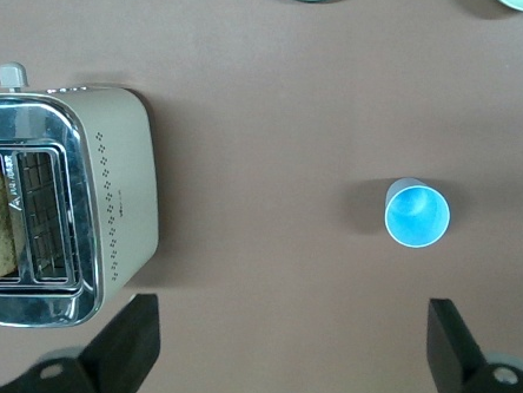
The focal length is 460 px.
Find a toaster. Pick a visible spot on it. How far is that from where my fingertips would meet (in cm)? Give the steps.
Where the fingertips would meet: at (294, 323), depth ≈ 16.4 cm
Toaster: at (72, 151), depth ≈ 45.4 cm
Ahead = object depth − fingertip depth = 45.4 − 16.4 = 29.0 cm
Right of the fingertips ≈ -24.1 cm
Down from the fingertips ≈ -6.1 cm
Straight-line distance = √(ahead² + right² + down²) = √(29.0² + (-24.1)² + (-6.1)²) = 38.2 cm
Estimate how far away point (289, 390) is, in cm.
69.0
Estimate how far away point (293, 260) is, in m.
0.652
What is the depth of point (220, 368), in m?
0.688
